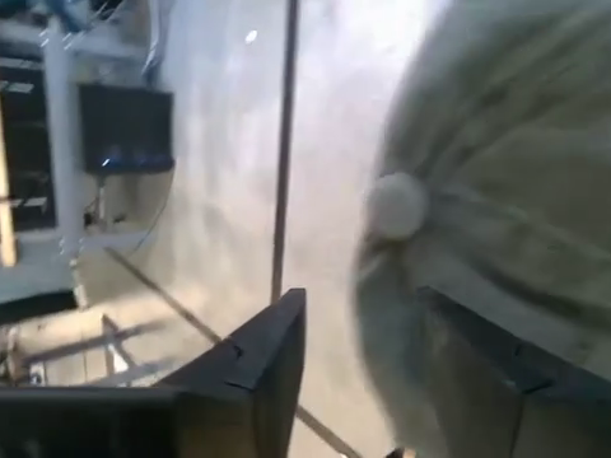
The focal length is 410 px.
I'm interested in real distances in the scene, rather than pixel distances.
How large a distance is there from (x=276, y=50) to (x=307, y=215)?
694 mm

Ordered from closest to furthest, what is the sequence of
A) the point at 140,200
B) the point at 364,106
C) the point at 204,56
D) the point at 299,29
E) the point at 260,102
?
the point at 364,106, the point at 299,29, the point at 260,102, the point at 204,56, the point at 140,200

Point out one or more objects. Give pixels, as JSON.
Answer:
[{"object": "crown button", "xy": [399, 205]}]

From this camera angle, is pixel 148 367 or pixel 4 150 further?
pixel 148 367

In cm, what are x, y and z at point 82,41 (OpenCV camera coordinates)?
(-129.0, -108.7, 244.9)

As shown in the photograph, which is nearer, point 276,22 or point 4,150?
point 276,22

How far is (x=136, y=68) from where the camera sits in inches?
102.85

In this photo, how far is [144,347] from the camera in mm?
3206

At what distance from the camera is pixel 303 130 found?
163.6 centimetres

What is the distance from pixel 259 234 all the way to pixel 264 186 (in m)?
0.229

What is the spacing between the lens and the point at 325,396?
1.690 meters

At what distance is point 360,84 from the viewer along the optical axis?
1.396 meters

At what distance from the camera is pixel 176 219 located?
258.2cm

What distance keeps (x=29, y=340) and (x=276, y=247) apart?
10.141 feet

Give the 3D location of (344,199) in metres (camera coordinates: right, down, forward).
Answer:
(0.144, -0.109, 1.510)

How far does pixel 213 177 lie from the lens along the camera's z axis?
2.188 meters

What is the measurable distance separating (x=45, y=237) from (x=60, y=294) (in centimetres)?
152.0

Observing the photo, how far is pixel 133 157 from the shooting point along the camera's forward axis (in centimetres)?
244.9
